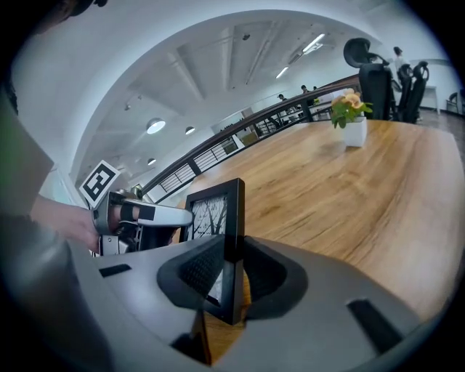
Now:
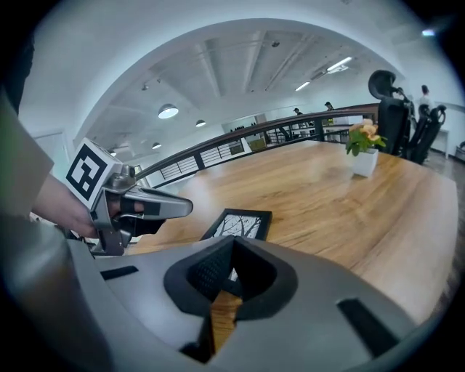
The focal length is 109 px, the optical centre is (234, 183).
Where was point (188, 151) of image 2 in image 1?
[183, 159]
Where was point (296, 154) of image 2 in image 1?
[286, 140]
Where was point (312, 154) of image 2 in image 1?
[302, 136]
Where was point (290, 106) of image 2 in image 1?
[274, 94]
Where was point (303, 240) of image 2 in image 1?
[302, 225]
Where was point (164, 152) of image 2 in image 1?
[160, 165]
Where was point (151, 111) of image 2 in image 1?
[139, 129]
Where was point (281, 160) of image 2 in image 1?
[273, 149]
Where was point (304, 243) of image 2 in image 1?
[304, 227]
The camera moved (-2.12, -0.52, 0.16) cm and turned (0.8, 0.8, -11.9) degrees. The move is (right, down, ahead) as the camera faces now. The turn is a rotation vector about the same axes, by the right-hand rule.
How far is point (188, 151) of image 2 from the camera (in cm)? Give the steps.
In image 1: (183, 159)
Lens distortion: small
Without the rotation = (183, 159) rotated by (-0.8, -0.8, 11.9) degrees = (187, 150)
Parallax in x = 187 - 188 = -1 px, too small to triangulate
Depth: about 94.3 cm
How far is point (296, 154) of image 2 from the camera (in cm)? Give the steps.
In image 1: (286, 140)
Lens distortion: too large to triangulate
Depth: about 53.7 cm
